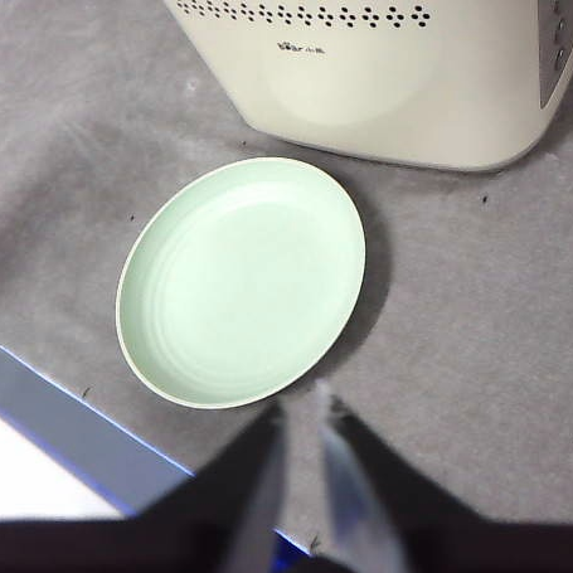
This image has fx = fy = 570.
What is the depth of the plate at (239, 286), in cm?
40.7
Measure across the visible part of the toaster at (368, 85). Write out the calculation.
Physical size ≈ 23.6 cm
Edges: (222, 85), (566, 85)
Size in the image = 566 - 222 = 344 px
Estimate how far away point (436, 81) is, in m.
0.318
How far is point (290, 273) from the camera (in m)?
0.415
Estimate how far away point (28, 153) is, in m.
0.603
